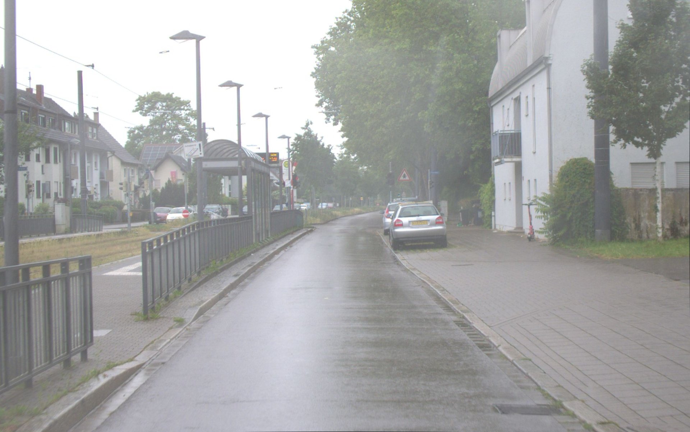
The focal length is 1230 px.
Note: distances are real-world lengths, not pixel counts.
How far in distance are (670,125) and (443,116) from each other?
2784cm

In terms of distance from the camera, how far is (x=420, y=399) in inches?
388

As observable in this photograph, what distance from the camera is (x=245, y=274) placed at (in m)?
23.3

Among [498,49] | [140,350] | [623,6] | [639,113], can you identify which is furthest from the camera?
[498,49]

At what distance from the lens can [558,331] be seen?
1401cm

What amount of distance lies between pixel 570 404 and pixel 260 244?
78.4 feet

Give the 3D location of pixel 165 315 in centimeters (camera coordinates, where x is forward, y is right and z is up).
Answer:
(1560, -224, -131)

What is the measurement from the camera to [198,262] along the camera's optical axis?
20086mm

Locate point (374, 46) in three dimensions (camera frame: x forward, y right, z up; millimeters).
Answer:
(66542, 1713, 8851)

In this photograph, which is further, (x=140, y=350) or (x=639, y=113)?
(x=639, y=113)

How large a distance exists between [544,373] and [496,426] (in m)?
2.58

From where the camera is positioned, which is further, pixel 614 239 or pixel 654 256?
pixel 614 239

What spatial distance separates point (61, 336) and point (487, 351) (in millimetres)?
4639

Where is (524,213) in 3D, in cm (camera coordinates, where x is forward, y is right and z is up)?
(4821, 711, -7)

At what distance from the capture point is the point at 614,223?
109ft

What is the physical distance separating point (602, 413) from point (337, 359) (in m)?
3.37

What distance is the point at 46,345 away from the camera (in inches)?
381

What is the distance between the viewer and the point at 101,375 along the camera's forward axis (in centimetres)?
994

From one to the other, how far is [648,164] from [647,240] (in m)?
5.01

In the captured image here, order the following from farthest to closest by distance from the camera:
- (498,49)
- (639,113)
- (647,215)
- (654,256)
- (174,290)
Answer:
(498,49), (647,215), (639,113), (654,256), (174,290)

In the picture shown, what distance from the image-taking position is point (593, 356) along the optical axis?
12.0 m

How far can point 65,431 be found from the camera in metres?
7.79
